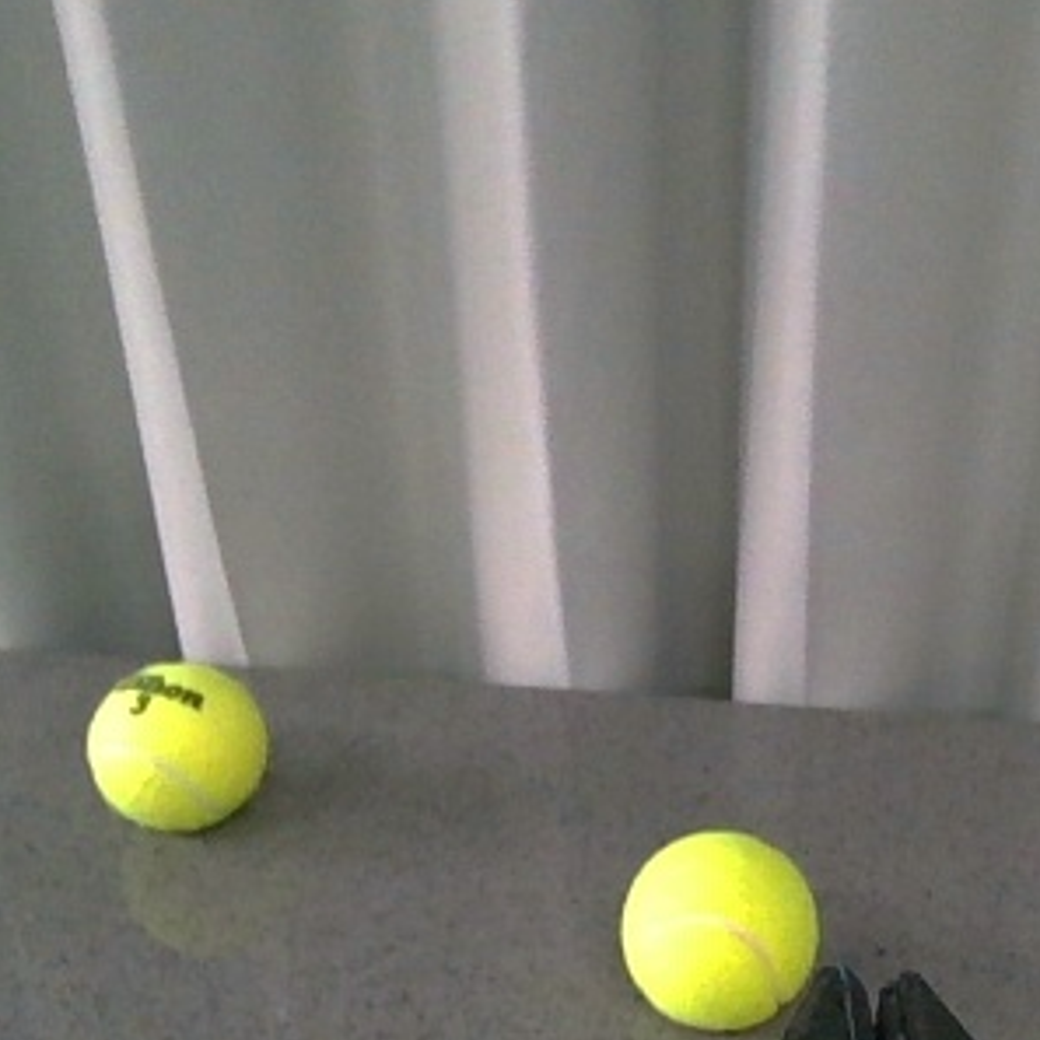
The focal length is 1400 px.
will need to grip the ball located at x=719, y=915, how wide is it
I need it in cm. Just the number.
Answer:
6.6
